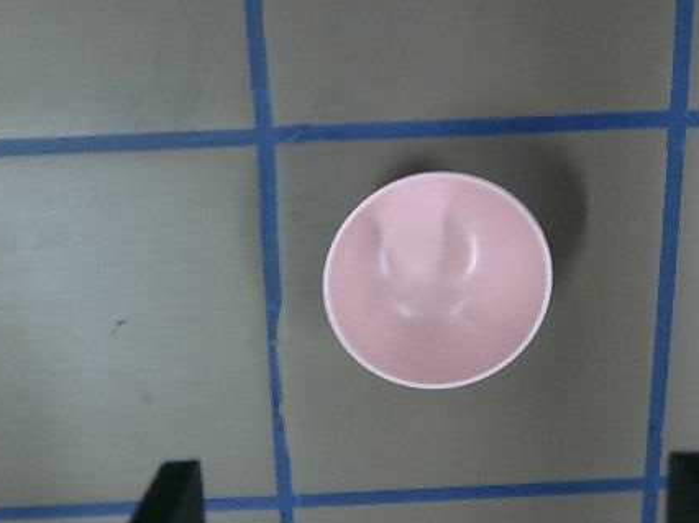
How far are the fingers' ends from the bowl near (x=437, y=281)?
A. 29.4 cm
B. 14.6 cm
A
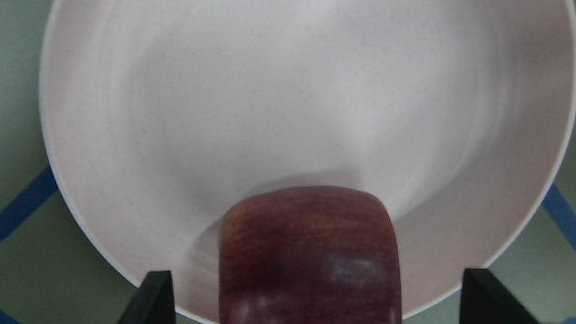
How far are the fingers' ends from the apple near (x=308, y=298)?
0.9 cm
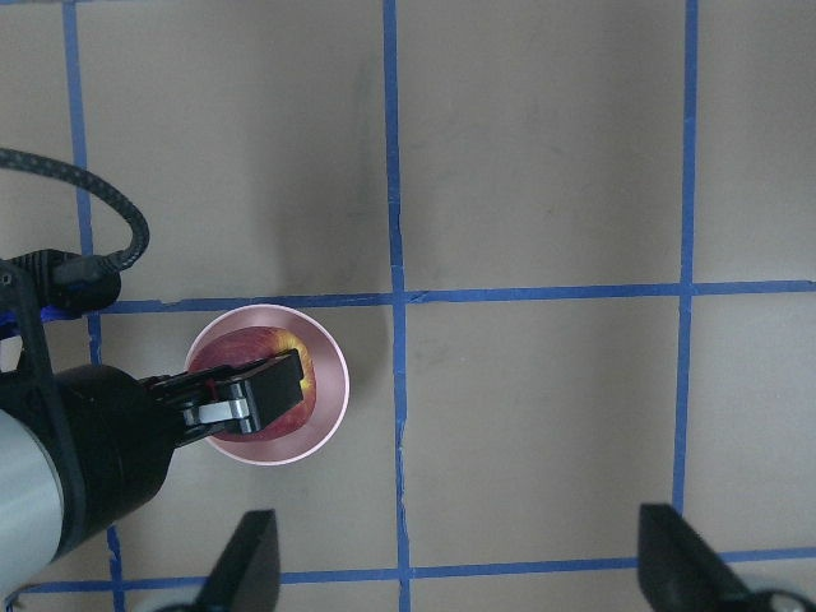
How far are the fingers' ends from the bowl near (x=329, y=383)?
A. 29.9 cm
B. 112.9 cm
C. 58.1 cm
D. 219.2 cm
A
